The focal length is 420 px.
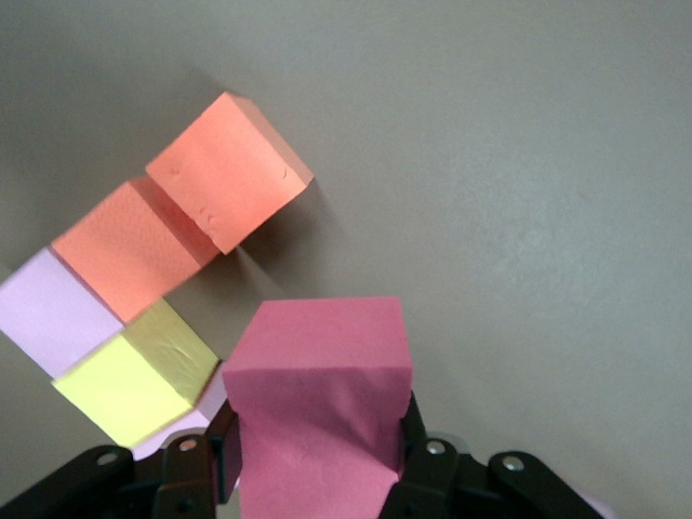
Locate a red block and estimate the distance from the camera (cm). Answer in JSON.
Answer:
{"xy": [319, 416], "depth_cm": 13.2}

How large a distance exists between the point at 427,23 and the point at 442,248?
0.456 ft

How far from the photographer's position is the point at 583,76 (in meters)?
0.254

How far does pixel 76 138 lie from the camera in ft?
0.876

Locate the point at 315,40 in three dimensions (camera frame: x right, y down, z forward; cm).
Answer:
(-2.1, -13.4, 25.0)

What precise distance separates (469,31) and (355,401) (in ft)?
0.746

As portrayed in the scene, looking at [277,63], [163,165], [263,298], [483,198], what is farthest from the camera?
[263,298]

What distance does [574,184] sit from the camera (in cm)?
27.4

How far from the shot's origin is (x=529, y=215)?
280 mm

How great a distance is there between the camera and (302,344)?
143 millimetres

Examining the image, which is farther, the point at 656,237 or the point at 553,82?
the point at 656,237

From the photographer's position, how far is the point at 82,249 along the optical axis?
0.226m

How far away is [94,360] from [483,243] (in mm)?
257

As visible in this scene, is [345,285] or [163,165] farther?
[345,285]

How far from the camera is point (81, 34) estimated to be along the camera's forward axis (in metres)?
0.249

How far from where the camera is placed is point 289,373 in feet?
0.420

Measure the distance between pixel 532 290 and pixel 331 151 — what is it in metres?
0.170

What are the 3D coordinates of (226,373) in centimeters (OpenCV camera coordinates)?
(-3.8, 3.4, 12.9)
